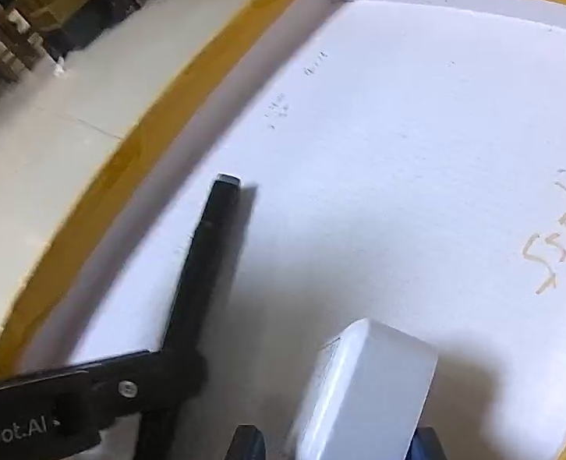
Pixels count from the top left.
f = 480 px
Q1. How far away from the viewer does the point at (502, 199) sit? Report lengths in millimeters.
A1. 164 mm

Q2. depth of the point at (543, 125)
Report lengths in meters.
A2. 0.172 m

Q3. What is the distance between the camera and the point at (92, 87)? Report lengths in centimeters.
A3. 182.6 cm

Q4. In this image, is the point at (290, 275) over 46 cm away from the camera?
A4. no

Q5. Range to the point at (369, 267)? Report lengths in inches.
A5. 6.9 in

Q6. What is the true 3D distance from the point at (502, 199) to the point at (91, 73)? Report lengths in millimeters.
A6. 2125 mm

